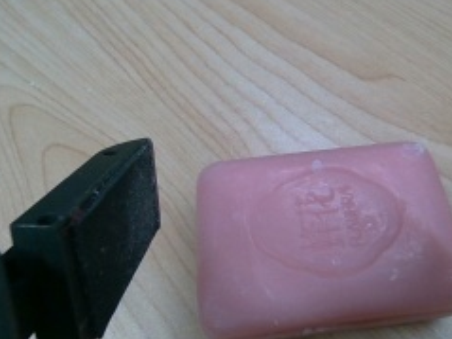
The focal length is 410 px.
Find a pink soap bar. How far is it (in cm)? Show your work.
Location: (331, 250)
Edges: (319, 152), (339, 327)
Span in pixels = sqrt((339 - 319)^2 + (327 - 152)^2) = 176 px
Real span: about 5.0 cm
Depth = focal length * real span / span in pixels = 410 * 5.0 / 176 = 11.6 cm
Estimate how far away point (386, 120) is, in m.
0.17
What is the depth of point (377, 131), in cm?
16.7
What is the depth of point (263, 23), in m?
0.20
